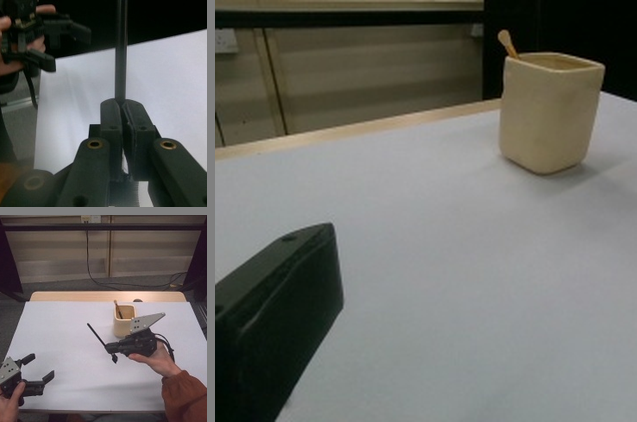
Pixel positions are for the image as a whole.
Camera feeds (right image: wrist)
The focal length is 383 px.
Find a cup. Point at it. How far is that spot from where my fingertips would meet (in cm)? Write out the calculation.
Where the fingertips would meet: at (517, 236), depth ≈ 11.4 cm
Cup: at (551, 109), depth ≈ 36.8 cm
Forward = object depth − fingertip depth = 36.8 − 11.4 = 25.4 cm
Right of the fingertips ≈ 5.5 cm
Down from the fingertips ≈ -10.5 cm
Straight-line distance = √(forward² + right² + down²) = √(25.4² + 5.5² + (-10.5)²) = 28.0 cm
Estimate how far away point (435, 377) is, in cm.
20.0
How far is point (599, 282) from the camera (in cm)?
27.1
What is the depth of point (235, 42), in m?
1.205
